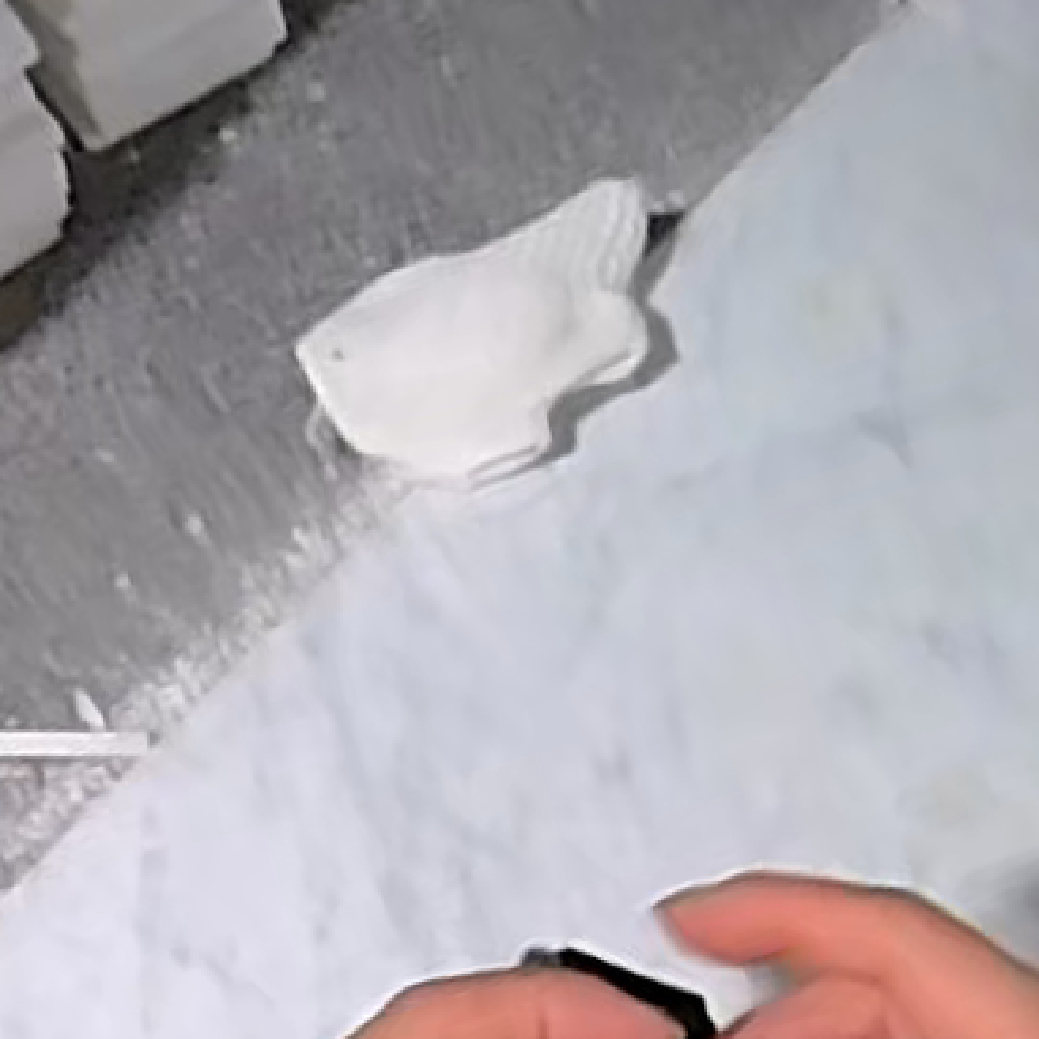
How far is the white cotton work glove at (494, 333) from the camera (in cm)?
56.2
